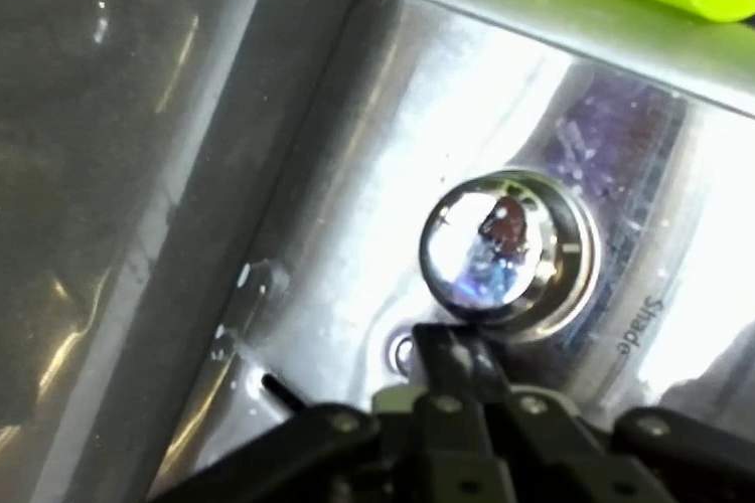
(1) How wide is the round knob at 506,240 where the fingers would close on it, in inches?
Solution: 1.6 inches
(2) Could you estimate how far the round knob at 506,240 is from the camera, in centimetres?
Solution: 16.2 centimetres
